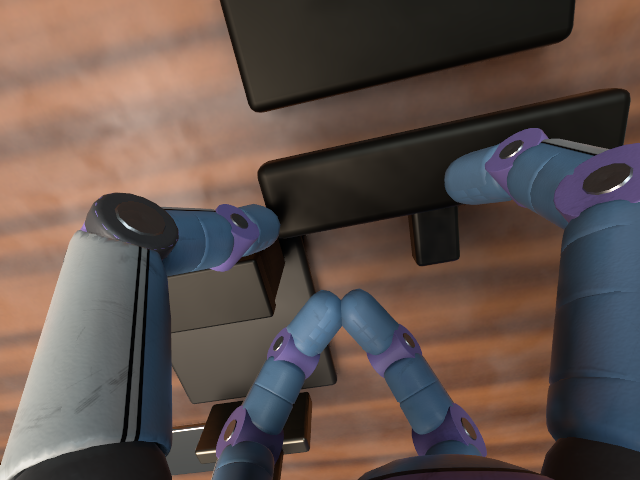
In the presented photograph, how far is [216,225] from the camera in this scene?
4.23 inches

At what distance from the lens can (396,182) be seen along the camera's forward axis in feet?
0.48

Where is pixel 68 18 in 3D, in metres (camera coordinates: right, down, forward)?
(-0.146, -0.129, 0.179)

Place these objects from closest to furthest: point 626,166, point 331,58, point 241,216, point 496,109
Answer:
point 626,166 < point 241,216 < point 331,58 < point 496,109

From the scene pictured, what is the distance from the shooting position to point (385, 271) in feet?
0.79

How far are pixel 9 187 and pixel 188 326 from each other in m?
0.18

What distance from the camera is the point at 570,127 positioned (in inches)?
5.32

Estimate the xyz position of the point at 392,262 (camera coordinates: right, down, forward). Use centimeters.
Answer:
(5.6, 1.7, 23.6)

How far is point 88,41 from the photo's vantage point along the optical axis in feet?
0.60

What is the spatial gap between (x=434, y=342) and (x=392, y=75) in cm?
21.1

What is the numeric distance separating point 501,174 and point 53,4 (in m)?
0.25

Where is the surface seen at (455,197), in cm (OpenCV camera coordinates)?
(5.8, -1.8, 13.3)

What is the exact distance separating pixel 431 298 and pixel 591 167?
0.19 m

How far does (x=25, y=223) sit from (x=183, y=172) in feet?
0.43

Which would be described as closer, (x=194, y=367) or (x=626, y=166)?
(x=626, y=166)

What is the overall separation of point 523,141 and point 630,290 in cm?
6.9

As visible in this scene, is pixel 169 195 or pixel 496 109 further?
pixel 169 195

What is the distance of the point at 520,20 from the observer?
0.16m

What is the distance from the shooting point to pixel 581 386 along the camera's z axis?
4.8cm

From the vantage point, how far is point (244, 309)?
0.17 metres

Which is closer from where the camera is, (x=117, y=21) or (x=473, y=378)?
(x=117, y=21)

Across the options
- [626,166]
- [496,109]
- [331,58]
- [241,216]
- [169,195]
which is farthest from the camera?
[169,195]

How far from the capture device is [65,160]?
0.21 metres
